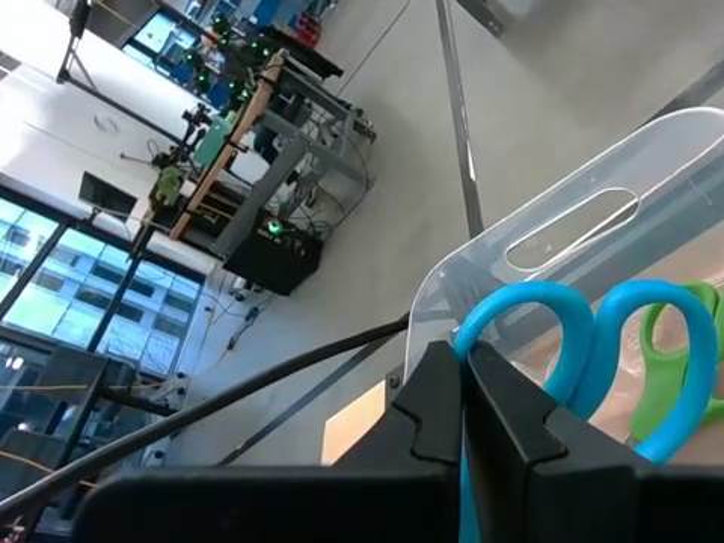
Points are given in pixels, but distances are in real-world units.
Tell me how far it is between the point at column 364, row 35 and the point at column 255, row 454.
roughly 3260 mm
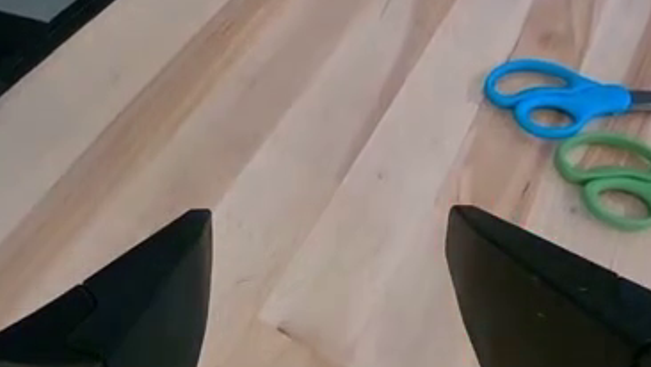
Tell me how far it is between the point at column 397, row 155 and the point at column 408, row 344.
roughly 97 mm
